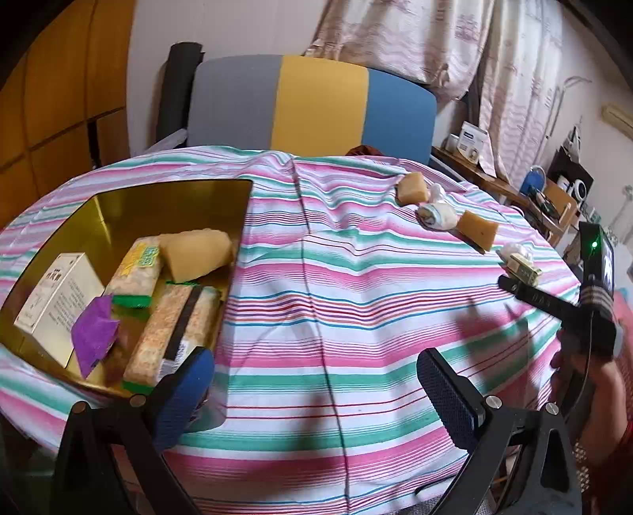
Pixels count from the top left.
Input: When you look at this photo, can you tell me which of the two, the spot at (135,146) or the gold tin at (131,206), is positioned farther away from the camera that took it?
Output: the spot at (135,146)
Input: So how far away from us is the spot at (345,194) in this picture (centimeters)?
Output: approximately 40.3cm
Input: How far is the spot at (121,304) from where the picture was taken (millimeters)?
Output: approximately 167mm
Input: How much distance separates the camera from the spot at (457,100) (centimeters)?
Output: approximately 100.9cm
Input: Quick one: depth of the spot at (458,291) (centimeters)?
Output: approximately 27.0cm
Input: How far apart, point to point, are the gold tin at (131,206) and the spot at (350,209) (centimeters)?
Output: approximately 34.3cm
